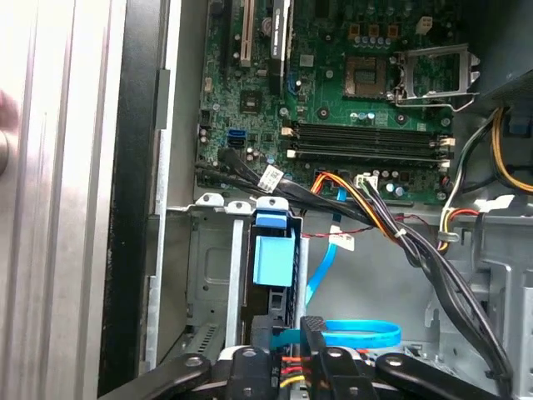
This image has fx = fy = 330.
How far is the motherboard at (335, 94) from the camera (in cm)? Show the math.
True span: about 22.7 cm
Edges: (203, 83), (442, 103)
Apparent span = sqrt((442 - 203)^2 + (103 - 83)^2) = 240 px
Depth = focal length * true span / apparent span = 330 * 22.7 / 240 = 31.2 cm
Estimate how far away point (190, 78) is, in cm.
28.9
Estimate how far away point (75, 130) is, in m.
0.347
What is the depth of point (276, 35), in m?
0.253
